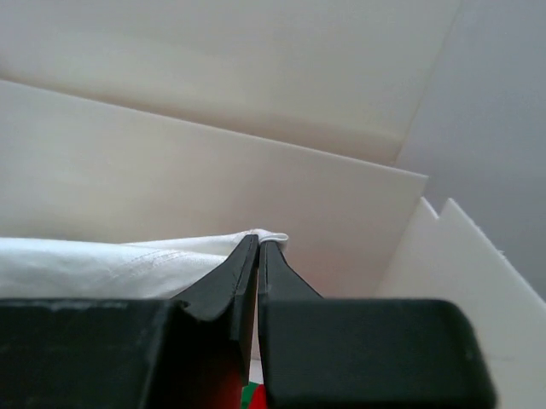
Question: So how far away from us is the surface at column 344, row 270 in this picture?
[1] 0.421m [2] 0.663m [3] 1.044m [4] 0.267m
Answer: [2]

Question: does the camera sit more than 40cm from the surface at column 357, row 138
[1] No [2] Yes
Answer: [2]

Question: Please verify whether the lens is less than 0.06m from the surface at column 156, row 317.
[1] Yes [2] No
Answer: [1]

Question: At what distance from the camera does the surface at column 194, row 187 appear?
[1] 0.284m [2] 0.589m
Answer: [2]

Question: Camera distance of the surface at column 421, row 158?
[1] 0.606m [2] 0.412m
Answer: [1]

